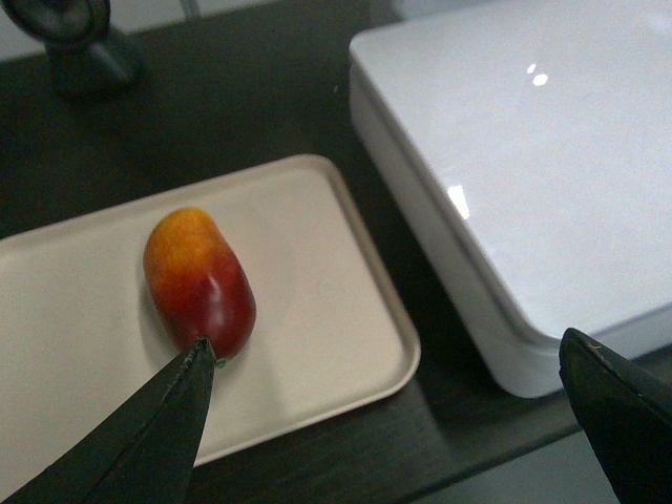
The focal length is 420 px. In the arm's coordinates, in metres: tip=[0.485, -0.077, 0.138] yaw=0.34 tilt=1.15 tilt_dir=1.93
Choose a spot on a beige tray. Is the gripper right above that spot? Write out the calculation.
Beige tray: at (332, 347)
Where the gripper would land: (383, 471)
Offset right in the image ≈ -0.028 m
Offset up in the image ≈ 0.075 m
Image right, in the arm's axes = (cos(yaw), sin(yaw)) = (cos(0.34), sin(0.34)) = (0.943, 0.333)
Image up, in the arm's axes = (-sin(yaw), cos(yaw)) = (-0.333, 0.943)
Move = offset right × image right + offset up × image up = -0.028 × (0.943, 0.333) + 0.075 × (-0.333, 0.943) = (-0.051, 0.061) m
Goal = tip + move = (0.485, -0.077) + (-0.051, 0.061) = (0.434, -0.016) m
Length of the move = √((-0.051)² + 0.061²) = 0.080 m
Lined up (within 0.02 m)? 0.080 ≥ 0.02, so no
